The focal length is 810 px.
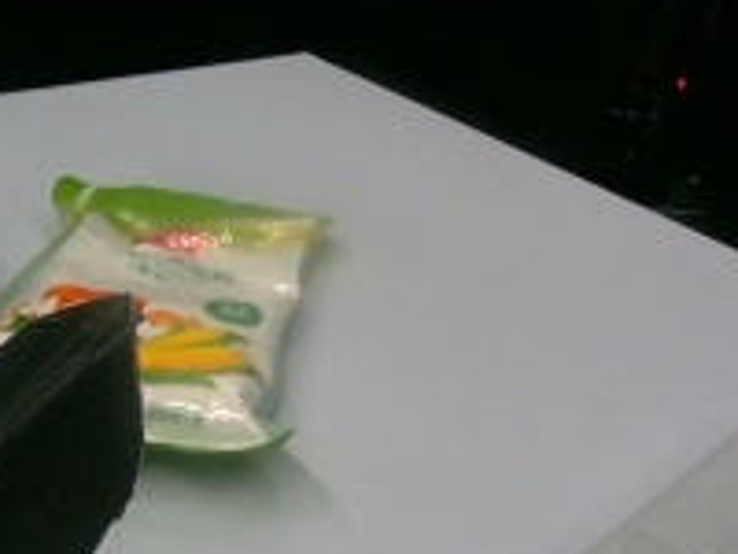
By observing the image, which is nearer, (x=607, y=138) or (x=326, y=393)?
(x=326, y=393)

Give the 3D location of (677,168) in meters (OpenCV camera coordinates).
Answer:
(0.849, -0.299, 2.209)

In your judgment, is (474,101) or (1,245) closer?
(1,245)

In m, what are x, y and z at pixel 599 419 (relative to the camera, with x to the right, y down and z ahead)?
(0.106, 0.065, 0.365)

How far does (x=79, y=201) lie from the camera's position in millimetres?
449

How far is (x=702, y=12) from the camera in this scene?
206.8 centimetres

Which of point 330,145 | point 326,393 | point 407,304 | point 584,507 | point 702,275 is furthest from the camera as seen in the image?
point 330,145

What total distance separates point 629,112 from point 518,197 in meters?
1.497

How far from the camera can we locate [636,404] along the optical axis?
37.8cm

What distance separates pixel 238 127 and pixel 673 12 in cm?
176.2

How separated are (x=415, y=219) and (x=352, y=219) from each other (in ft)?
0.137

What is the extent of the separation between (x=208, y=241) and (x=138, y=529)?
0.172 m

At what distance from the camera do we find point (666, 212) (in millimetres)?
2121

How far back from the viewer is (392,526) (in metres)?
0.296

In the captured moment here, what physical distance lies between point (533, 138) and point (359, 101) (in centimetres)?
115.2

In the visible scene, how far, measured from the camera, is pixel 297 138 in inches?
24.13

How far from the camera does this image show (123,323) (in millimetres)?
95

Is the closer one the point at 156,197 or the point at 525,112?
the point at 156,197

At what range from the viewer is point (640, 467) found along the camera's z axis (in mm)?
340

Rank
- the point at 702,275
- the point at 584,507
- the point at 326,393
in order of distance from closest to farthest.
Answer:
the point at 584,507 < the point at 326,393 < the point at 702,275

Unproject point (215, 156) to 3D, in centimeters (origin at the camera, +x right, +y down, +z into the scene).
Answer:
(-10.6, -8.3, 56.4)

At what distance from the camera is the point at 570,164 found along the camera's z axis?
6.127ft

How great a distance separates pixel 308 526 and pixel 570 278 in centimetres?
25.0
